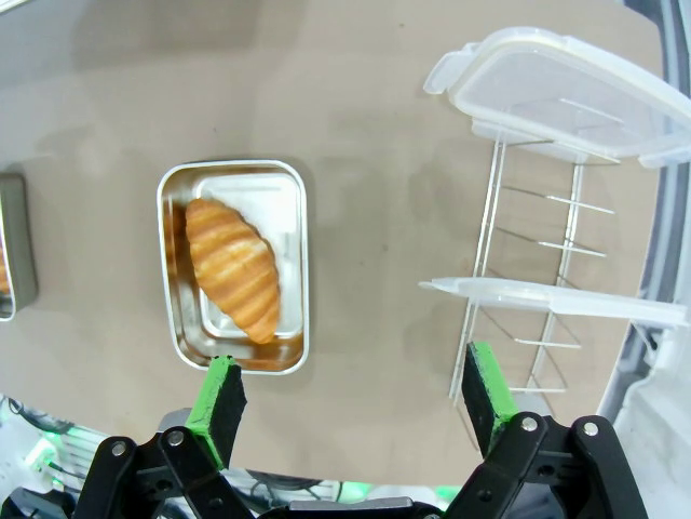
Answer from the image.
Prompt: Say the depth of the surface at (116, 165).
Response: around 34.9 cm

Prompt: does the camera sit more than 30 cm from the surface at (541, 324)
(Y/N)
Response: Y

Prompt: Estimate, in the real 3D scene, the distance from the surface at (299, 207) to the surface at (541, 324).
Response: around 27.2 cm

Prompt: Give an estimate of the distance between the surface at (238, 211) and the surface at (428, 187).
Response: around 17.7 cm

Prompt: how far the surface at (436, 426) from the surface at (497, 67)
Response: around 36.4 cm

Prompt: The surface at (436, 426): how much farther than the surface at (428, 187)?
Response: around 6.6 cm

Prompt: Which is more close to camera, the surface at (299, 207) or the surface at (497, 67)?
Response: the surface at (497, 67)

